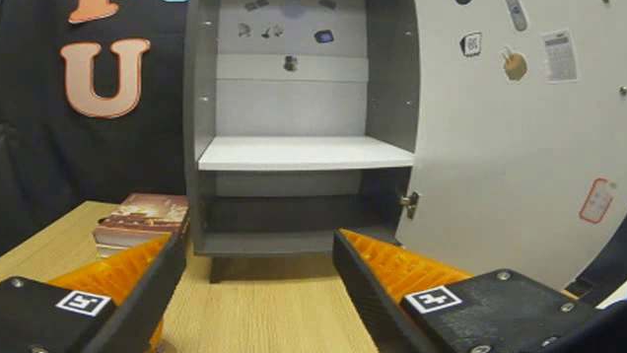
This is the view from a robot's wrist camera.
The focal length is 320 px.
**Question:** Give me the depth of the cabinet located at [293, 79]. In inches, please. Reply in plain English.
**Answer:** From where the picture was taken, the cabinet located at [293, 79] is about 29.4 in away.

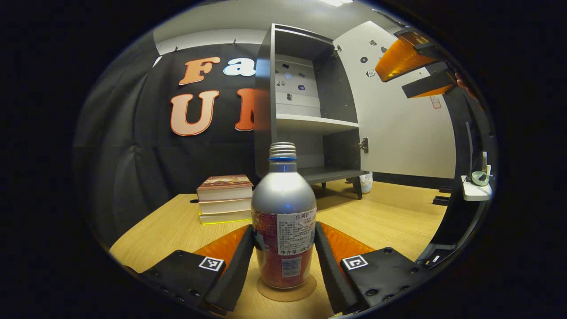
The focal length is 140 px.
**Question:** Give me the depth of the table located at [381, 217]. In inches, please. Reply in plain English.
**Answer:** From where the picture was taken, the table located at [381, 217] is about 12.9 in away.

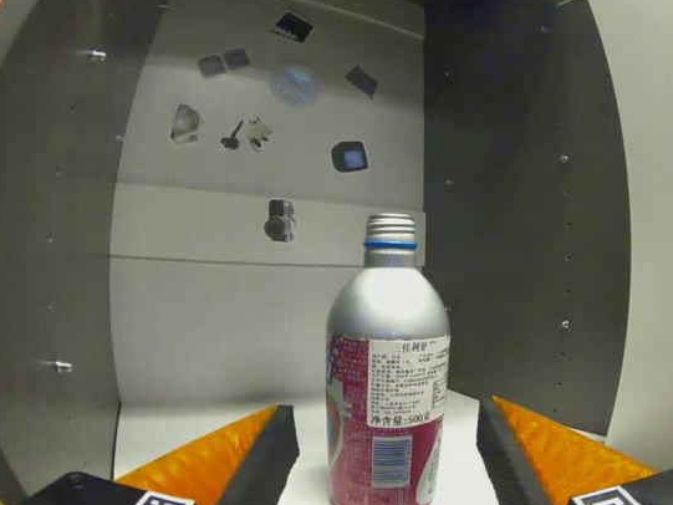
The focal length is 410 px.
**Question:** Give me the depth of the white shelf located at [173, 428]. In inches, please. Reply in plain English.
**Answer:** From where the picture was taken, the white shelf located at [173, 428] is about 12.1 in away.

